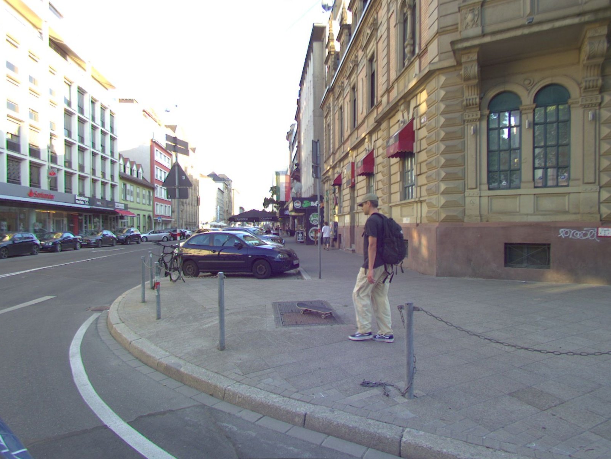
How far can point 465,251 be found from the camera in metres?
9.27

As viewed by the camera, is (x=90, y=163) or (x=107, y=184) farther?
(x=107, y=184)

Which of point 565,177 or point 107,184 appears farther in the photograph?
point 107,184

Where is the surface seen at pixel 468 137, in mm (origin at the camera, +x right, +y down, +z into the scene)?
(3879, -2138, 9259)

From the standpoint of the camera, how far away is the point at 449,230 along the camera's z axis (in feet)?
31.0

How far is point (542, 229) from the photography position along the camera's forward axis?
8512 mm

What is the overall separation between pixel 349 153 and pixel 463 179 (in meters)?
10.6

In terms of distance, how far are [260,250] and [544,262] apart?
23.0 ft

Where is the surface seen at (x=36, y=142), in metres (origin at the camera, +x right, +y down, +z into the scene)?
(-22.70, -7.10, 31.24)

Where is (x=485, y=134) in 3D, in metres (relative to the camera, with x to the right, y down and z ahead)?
(4.23, -2.18, 9.14)

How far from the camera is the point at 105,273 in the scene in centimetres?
1367

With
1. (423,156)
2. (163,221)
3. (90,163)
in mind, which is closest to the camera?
(423,156)

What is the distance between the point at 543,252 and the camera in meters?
9.29

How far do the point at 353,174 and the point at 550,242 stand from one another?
437 inches

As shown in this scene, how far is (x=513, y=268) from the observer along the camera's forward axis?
8821 mm

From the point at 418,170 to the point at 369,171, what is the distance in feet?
15.2

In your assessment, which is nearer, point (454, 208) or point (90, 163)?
point (454, 208)

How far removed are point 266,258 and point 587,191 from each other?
25.3ft

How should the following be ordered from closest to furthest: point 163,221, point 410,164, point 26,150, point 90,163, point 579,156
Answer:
point 579,156, point 410,164, point 26,150, point 90,163, point 163,221

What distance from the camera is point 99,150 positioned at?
1666 inches

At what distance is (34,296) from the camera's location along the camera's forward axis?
921 centimetres

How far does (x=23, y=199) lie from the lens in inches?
1063

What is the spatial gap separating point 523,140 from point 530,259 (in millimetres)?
2623
